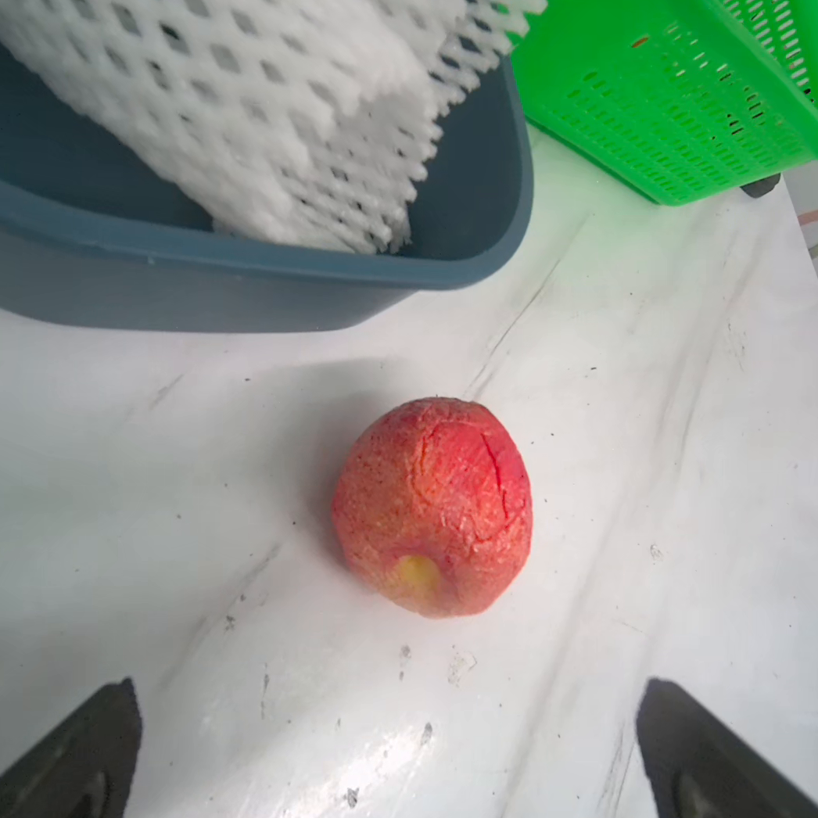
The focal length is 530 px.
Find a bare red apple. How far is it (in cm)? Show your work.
Location: (430, 507)
Endpoints: (427, 398), (437, 618)
Size in the image = sqrt((437 - 427)^2 + (618 - 398)^2) = 220 px
Physical size: about 5.2 cm
Distance from the camera = focal length * physical size / size in the image = 530 * 5.2 / 220 = 12.5 cm
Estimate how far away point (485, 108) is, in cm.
15.9
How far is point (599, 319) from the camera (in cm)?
28.0
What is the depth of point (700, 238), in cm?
38.7
